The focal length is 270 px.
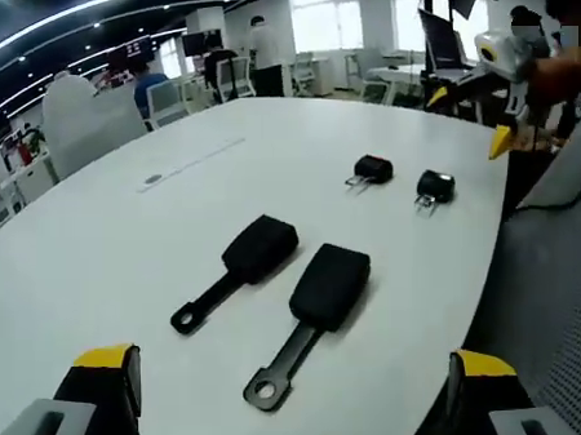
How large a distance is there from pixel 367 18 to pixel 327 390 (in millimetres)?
4957

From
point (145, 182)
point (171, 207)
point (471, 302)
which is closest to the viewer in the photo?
point (471, 302)

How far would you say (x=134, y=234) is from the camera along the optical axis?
371mm

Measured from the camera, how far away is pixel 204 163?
0.550 metres

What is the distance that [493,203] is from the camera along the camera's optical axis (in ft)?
1.005

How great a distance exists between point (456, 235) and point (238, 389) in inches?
10.72

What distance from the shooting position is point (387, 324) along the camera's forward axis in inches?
8.10

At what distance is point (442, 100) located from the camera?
0.357 metres

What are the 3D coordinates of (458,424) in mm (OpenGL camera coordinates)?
(48, -59, -50)

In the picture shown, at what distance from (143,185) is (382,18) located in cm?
460.4

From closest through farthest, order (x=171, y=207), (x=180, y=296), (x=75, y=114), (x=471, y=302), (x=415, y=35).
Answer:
(x=471, y=302) → (x=180, y=296) → (x=171, y=207) → (x=75, y=114) → (x=415, y=35)

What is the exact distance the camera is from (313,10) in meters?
4.082

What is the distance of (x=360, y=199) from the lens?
35.6cm

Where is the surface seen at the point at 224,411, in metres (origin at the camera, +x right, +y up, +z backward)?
(-0.050, -0.144, -0.163)

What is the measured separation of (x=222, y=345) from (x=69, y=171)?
3.488 ft

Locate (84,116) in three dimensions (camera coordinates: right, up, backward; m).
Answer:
(-0.862, 0.423, -0.851)

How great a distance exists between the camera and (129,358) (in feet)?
0.265

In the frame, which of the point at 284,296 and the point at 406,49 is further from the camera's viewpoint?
the point at 406,49

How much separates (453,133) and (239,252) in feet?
1.772

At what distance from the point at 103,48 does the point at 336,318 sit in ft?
25.422

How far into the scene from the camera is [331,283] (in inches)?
8.55

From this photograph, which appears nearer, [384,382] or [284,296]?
[384,382]

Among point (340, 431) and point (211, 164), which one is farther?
point (211, 164)
